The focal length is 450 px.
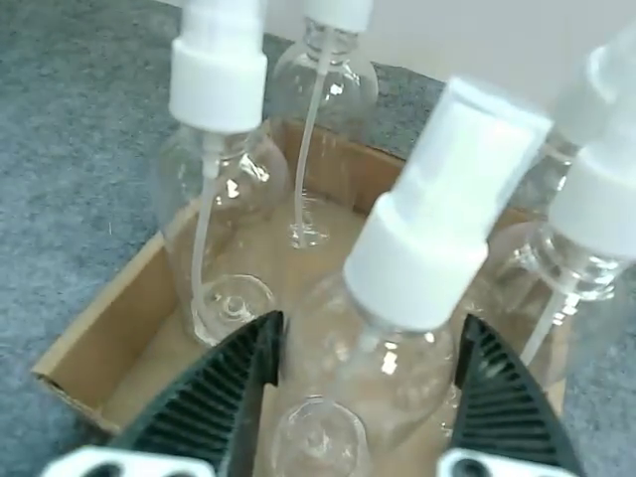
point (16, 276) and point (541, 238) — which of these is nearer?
point (541, 238)

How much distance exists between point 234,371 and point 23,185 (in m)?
0.199

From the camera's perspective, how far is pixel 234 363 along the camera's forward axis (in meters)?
0.097

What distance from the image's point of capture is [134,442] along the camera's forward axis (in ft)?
0.239

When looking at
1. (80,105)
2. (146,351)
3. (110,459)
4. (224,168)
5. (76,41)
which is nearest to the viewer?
(110,459)

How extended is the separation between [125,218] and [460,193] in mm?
194

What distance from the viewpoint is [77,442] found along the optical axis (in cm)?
16.3

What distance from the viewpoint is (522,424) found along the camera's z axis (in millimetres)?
85

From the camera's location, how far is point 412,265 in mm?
82

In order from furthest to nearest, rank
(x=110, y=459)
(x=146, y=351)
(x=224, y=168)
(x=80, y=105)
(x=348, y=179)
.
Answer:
(x=80, y=105) > (x=348, y=179) > (x=146, y=351) > (x=224, y=168) > (x=110, y=459)

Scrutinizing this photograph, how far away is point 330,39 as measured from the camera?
0.149 m

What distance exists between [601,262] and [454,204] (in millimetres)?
47

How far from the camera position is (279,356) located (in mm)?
109

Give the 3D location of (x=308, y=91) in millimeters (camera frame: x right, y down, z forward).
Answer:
(-8, -55, 167)

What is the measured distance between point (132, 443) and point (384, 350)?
0.050 m

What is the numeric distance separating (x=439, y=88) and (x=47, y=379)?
0.956 ft

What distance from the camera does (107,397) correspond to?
168mm

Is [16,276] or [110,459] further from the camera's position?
[16,276]

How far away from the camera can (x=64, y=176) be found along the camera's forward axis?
9.31 inches

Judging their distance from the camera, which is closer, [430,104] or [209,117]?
[209,117]

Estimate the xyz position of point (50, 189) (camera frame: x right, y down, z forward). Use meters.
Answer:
(-0.143, -0.026, 0.230)

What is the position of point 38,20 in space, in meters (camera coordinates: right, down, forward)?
(-0.208, -0.157, 0.319)

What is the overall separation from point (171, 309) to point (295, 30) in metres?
0.240
